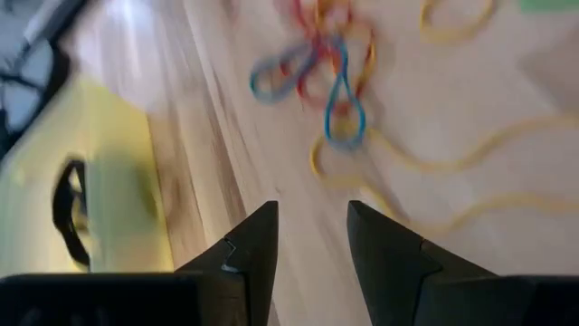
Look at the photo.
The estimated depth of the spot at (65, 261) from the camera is 31.5cm.
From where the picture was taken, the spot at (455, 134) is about 14.8cm away.
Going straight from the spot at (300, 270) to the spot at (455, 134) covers 11.4cm.
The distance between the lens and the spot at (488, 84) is 14.5cm.
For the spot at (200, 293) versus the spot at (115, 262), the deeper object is the spot at (115, 262).
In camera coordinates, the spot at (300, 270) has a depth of 17.6cm.
